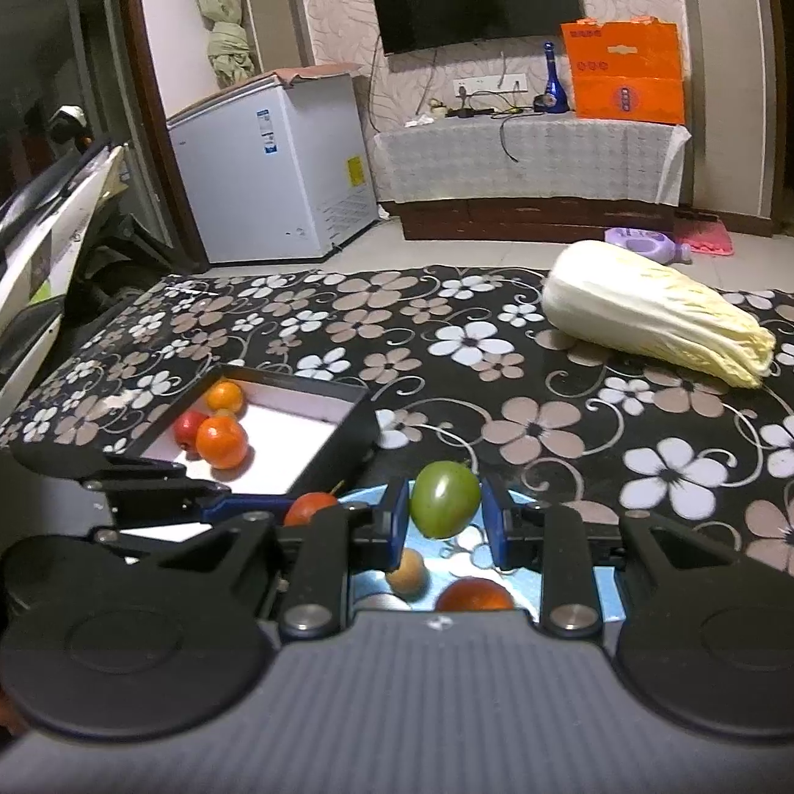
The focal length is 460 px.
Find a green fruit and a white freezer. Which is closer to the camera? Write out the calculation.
Green fruit: pixel (446, 489), depth ≈ 14.0 cm
White freezer: pixel (270, 158), depth ≈ 167.3 cm
Depths: 14.0 < 167.3
Closer to the camera: green fruit
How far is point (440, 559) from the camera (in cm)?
23.6
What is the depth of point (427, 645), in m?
0.05
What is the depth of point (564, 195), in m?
1.58
